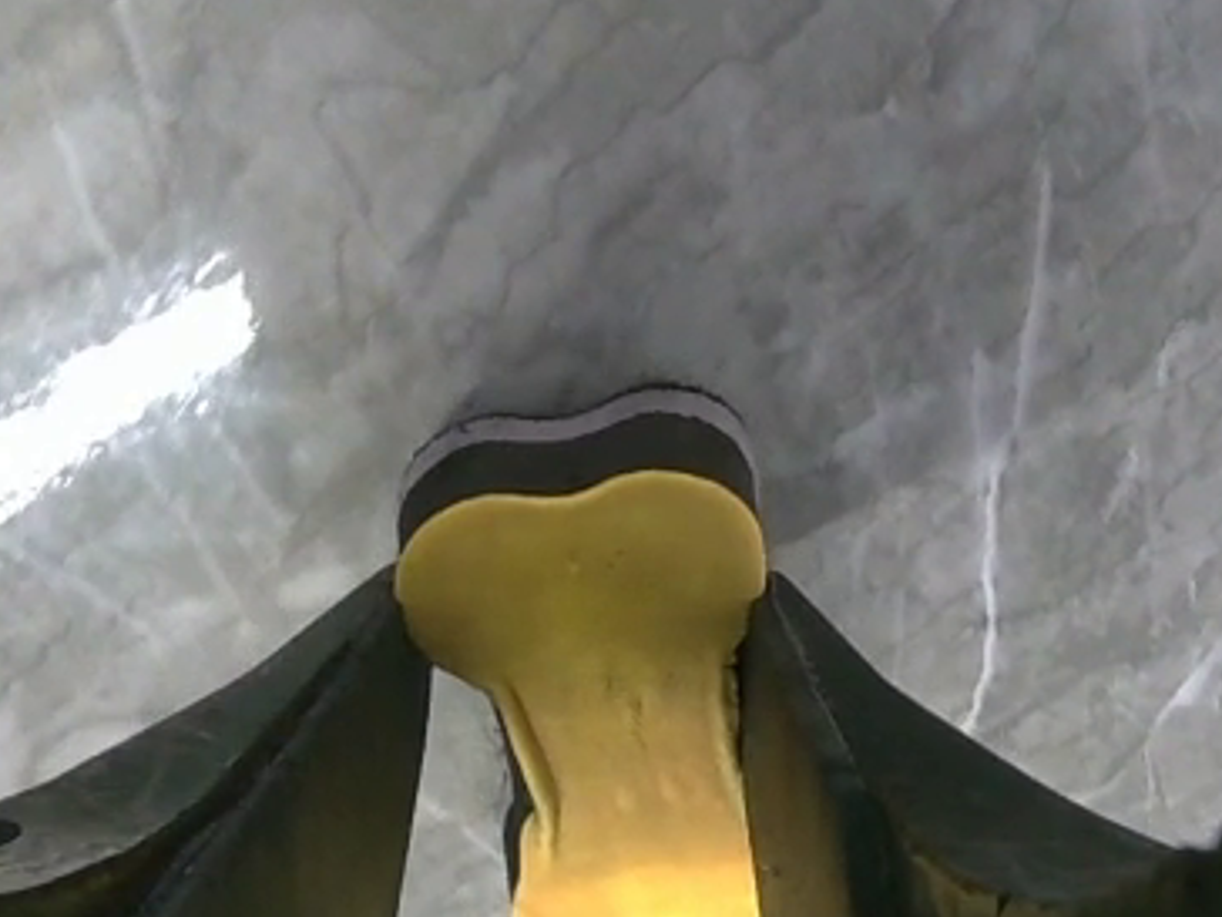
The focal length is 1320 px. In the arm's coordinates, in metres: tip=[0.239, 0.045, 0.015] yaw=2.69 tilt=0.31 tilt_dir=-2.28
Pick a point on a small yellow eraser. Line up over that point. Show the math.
Small yellow eraser: pixel (595, 649)
Where the gripper would land: (581, 603)
Gap right in the image ≈ 0.001 m
Gap up in the image ≈ 0.005 m (as if seen from straight overhead; perspective puts the point's pixel below the landing spot)
Image right, in the arm's axes = (cos(yaw), sin(yaw)) = (cos(2.69), sin(2.69)) = (-0.900, 0.436)
Image up, in the arm's axes = (-sin(yaw), cos(yaw)) = (-0.436, -0.900)
Move = gap right × image right + gap up × image up = 0.001 × (-0.900, 0.436) + 0.005 × (-0.436, -0.900) = (-0.003, -0.004) m
New position = tip + move = (0.239, 0.045) + (-0.003, -0.004) = (0.236, 0.041) m
Length of the move = √((-0.003)² + (-0.004)²) = 0.005 m
Lined up to begin with (within 0.02 m)? 0.005 < 0.02, so yes
